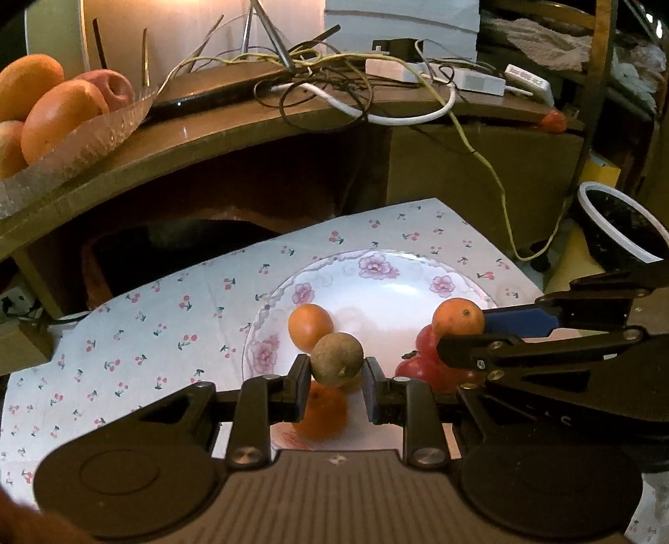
Operator: What's the depth of the spot at x=310, y=318 in this frame?
Robot: Depth: 0.206 meters.
Operator: Of the spot at x=319, y=418 and the spot at x=537, y=196, which has the smaller depth?
Robot: The spot at x=319, y=418.
Operator: depth check: the spot at x=153, y=201 vs the spot at x=104, y=386, which is farther
Robot: My answer is the spot at x=153, y=201.
Operator: The spot at x=436, y=108 is how far from the camera?
Robot: The depth is 0.287 meters.
Operator: Where along the depth axis is the spot at x=222, y=276, counting from the camera?
Robot: Somewhere near 0.283 meters.
Operator: Judging from the image, how far is the spot at x=310, y=318 from the spot at x=537, y=196?
Robot: Close to 0.467 meters.
Operator: How far is the spot at x=153, y=201 from the spot at x=436, y=108?
Robot: Around 0.332 meters.
